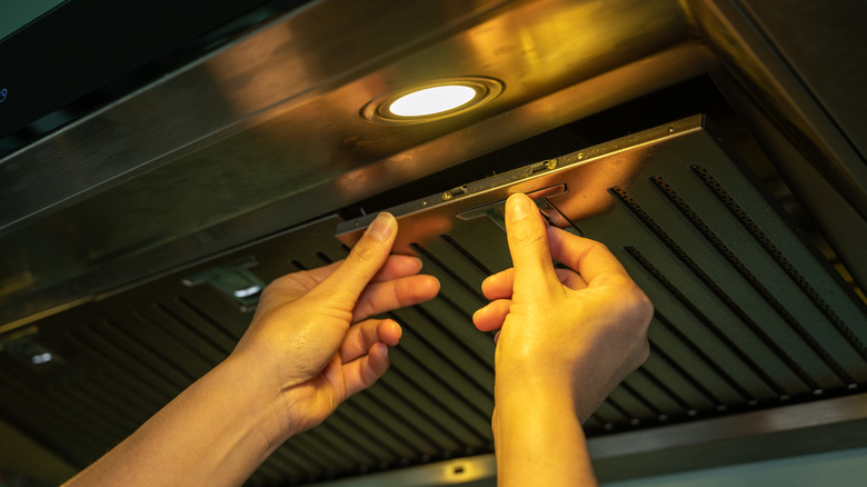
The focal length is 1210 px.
Prompt: The light lens: how long (meters)? Leave out the unit.
Response: 0.046

Prompt: The round light at 432,100, length end to end (meters)? Leave out the unit.
Response: 0.075

Prompt: How far does the camera sit from the light lens (meters)? Leave out the unit.
Response: 0.635

